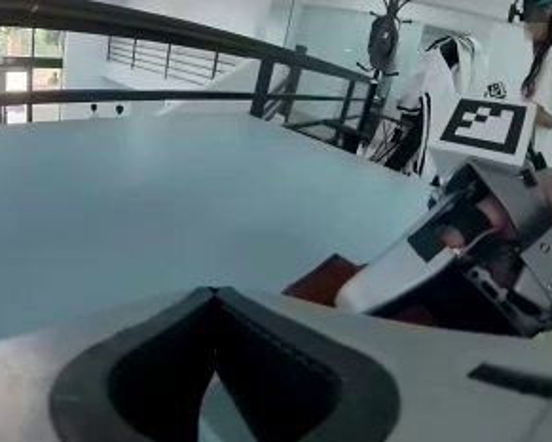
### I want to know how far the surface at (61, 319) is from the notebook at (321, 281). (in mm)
Close to 182 mm.

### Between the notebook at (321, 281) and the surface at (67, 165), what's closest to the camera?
Closer: the notebook at (321, 281)

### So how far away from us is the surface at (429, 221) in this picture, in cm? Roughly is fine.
Around 18 cm.

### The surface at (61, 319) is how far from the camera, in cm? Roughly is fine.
Estimated at 17 cm.

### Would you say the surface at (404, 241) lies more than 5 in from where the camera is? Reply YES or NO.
YES

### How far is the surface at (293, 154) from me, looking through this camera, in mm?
Roughly 650 mm.

